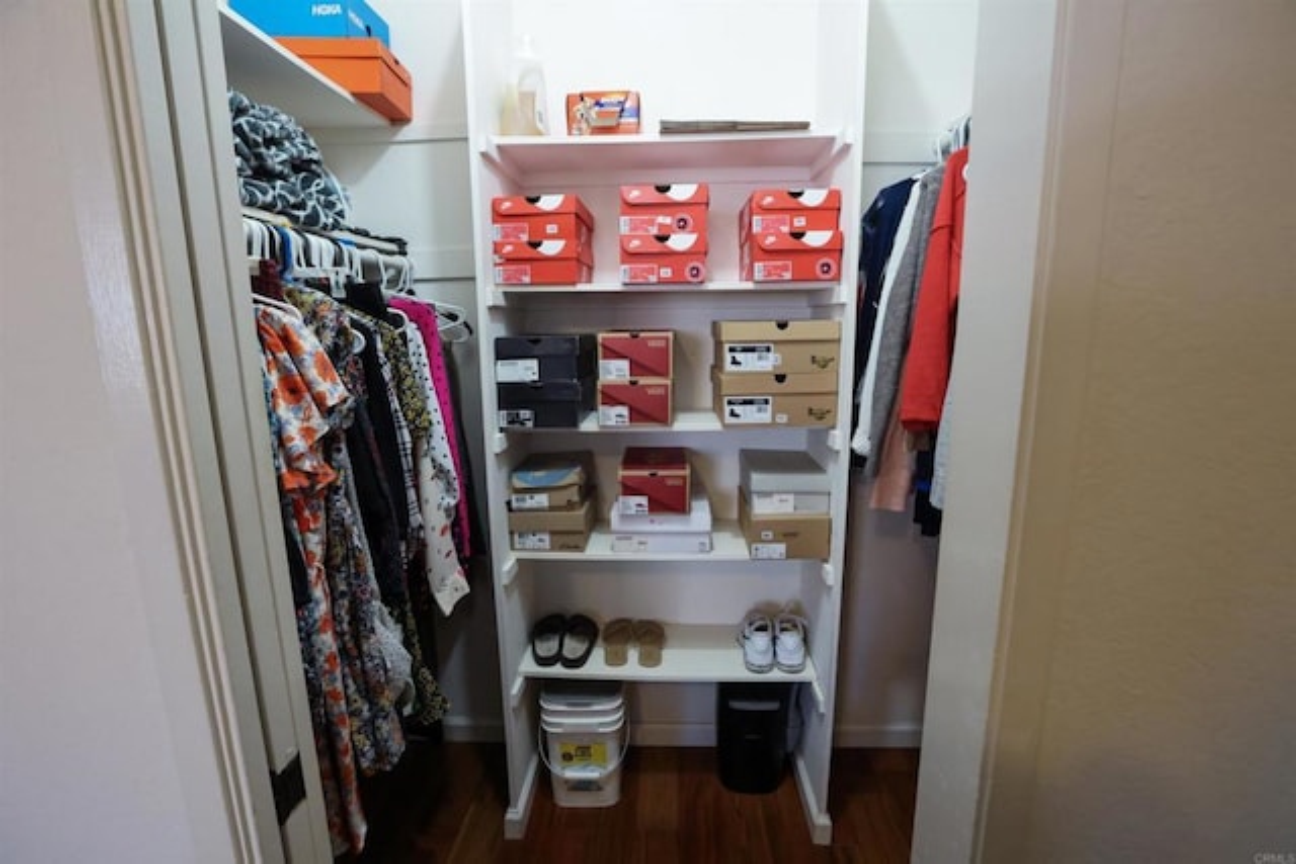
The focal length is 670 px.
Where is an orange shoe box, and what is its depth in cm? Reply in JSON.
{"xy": [361, 71], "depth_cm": 148.1}
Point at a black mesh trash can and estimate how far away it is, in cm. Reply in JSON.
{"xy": [752, 735], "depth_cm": 177.2}
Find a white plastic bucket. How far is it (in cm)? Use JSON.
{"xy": [584, 741], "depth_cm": 176.0}
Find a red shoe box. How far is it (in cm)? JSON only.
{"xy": [790, 211], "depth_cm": 143.5}
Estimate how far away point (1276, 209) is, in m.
0.629
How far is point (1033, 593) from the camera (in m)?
0.674
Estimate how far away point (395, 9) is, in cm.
163.9
